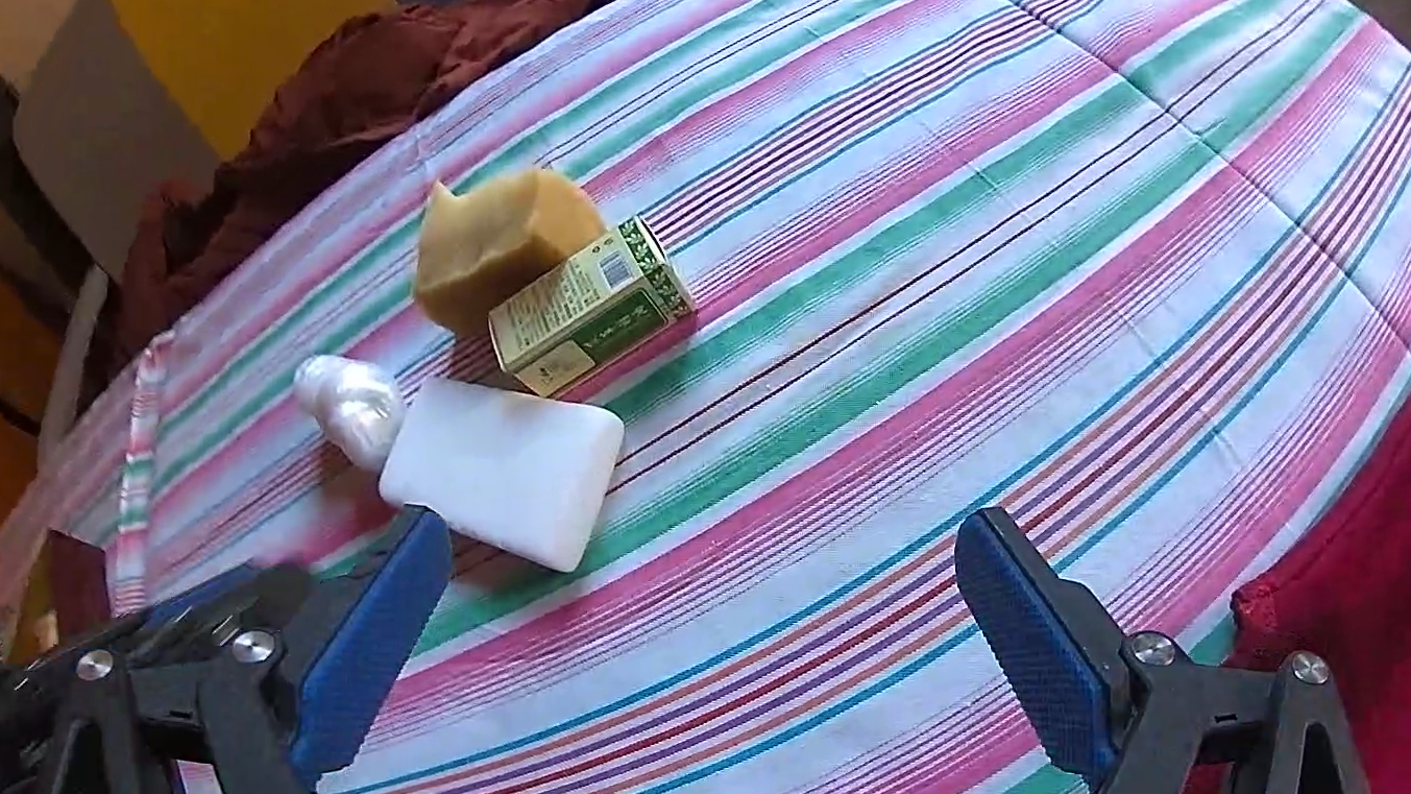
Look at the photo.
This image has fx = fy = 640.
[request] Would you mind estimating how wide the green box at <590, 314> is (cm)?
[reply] 4.0 centimetres, roughly.
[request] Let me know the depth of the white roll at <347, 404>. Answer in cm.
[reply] The camera is 24.1 centimetres from the white roll at <347, 404>.
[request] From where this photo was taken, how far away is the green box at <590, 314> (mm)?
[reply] I'd estimate 224 millimetres.
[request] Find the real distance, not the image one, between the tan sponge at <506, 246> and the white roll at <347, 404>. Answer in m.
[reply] About 0.099 metres.
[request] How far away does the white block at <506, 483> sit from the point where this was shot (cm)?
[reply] 21.3 centimetres, roughly.
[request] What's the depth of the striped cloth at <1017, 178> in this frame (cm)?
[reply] 22.5 centimetres.
